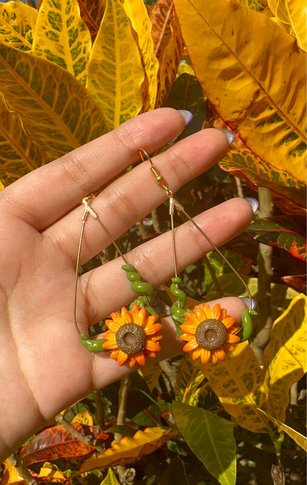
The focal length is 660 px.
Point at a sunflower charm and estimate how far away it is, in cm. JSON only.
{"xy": [209, 333], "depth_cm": 23.8}
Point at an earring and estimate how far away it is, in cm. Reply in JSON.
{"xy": [202, 319], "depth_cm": 24.4}
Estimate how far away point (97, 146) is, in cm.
24.1
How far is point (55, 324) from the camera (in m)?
0.253
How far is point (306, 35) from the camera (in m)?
0.234
